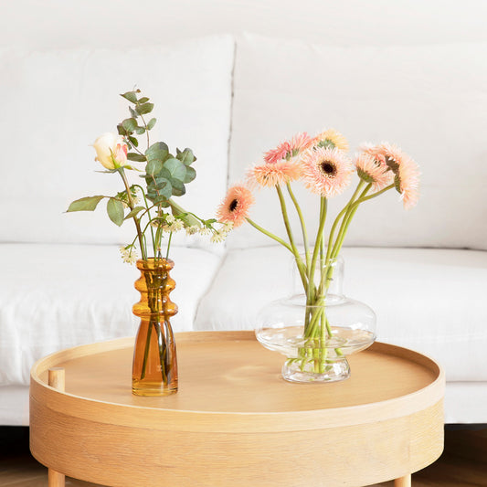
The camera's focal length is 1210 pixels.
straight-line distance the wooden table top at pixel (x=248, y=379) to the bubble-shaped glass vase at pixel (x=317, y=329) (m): 0.14
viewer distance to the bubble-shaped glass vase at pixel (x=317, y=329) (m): 1.83
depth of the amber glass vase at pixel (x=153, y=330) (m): 1.79
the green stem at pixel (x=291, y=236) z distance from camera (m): 1.89
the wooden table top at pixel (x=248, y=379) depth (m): 1.88
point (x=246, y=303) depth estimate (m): 2.41
